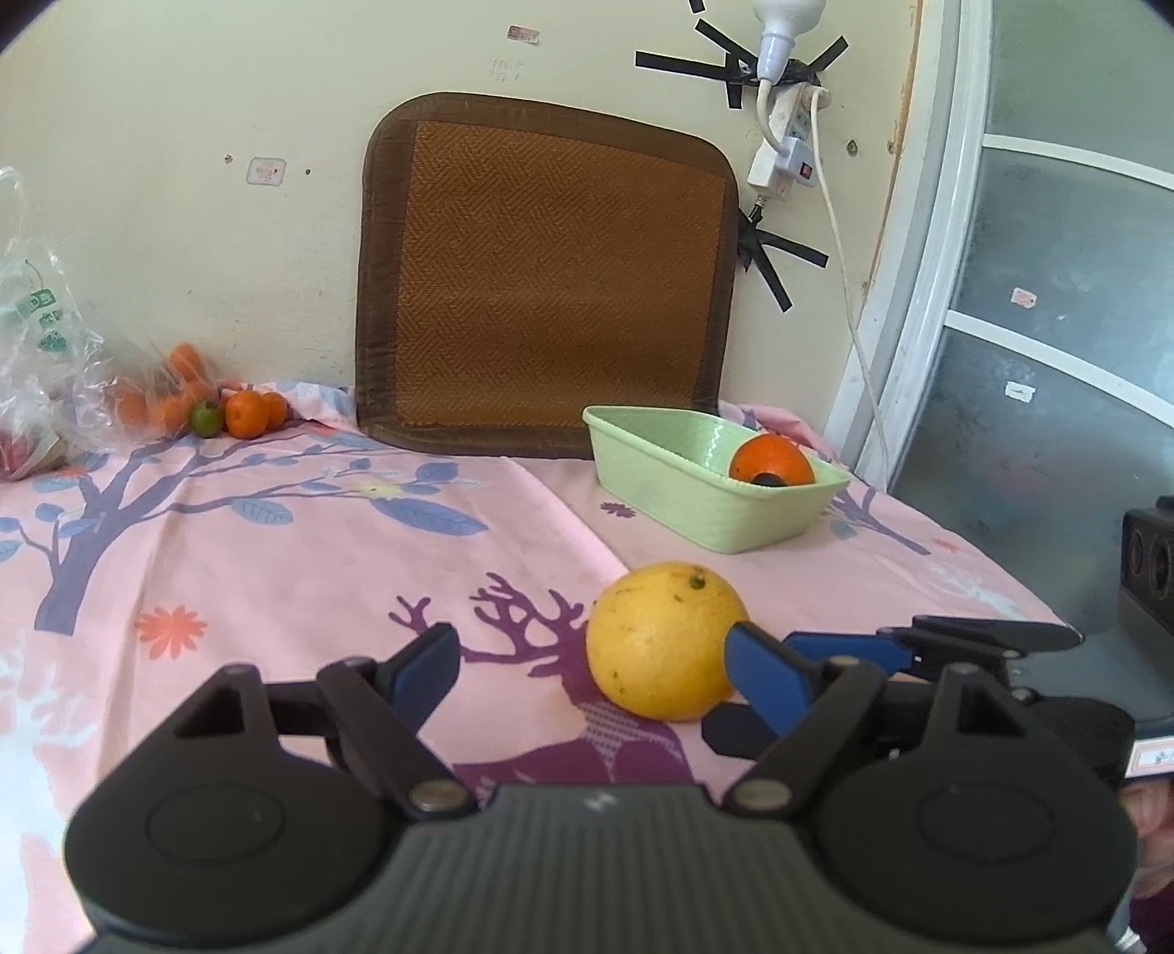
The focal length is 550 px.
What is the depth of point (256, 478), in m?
0.298
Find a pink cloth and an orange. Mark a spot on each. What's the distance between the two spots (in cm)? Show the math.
Pink cloth: pixel (291, 551), depth: about 23.7 cm
Orange: pixel (768, 459), depth: about 39.1 cm
Offset in the image plane: about 28.2 cm
Depth offset = 39.1 - 23.7 = 15.4 cm
Total distance = sqrt(offset in the image plane^2 + depth offset^2) = sqrt(28.2^2 + 15.4^2) = 32.1 cm
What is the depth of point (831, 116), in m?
0.531
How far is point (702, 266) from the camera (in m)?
0.537
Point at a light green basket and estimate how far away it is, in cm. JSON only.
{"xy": [666, 461], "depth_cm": 34.0}
